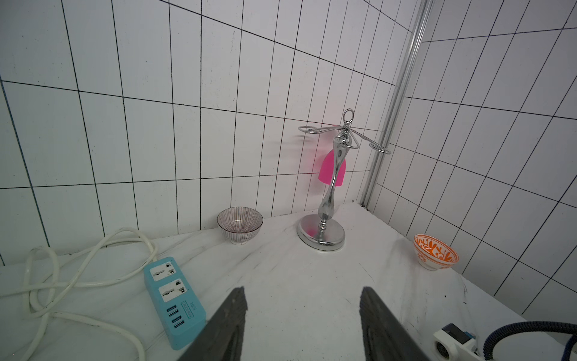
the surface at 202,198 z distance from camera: 518 mm
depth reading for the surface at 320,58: 554 mm
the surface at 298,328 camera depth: 352 mm
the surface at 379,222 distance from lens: 747 mm
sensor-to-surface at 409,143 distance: 751 mm
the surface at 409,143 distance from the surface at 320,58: 440 mm
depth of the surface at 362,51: 620 mm
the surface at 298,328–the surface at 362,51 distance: 695 mm
